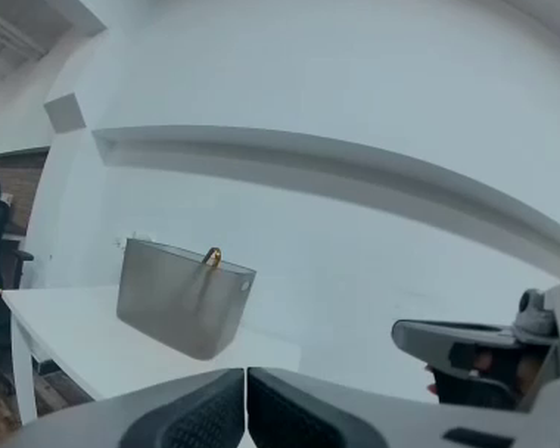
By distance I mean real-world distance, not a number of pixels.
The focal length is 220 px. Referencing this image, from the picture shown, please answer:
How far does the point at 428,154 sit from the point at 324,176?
37.1 centimetres

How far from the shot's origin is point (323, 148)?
0.806 metres

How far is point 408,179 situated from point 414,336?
82.5cm

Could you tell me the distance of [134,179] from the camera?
1.005 m

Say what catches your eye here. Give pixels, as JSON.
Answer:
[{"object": "gold hook", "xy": [211, 260]}]

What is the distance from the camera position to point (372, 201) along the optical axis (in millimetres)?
835

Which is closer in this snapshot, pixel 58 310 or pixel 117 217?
pixel 58 310

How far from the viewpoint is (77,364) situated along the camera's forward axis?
248mm

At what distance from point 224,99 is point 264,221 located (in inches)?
20.21

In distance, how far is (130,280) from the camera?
1.599 ft

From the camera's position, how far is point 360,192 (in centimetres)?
84.6

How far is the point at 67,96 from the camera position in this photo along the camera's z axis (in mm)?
795

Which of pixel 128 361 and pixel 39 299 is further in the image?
pixel 39 299

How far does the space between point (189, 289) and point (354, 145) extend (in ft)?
2.193

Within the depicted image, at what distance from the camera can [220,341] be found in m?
0.483

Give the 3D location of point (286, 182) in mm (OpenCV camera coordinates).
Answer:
(28, -166, 887)

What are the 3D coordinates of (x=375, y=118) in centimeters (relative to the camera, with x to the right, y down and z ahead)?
(32.8, -36.1, 73.0)

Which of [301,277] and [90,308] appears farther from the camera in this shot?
[301,277]
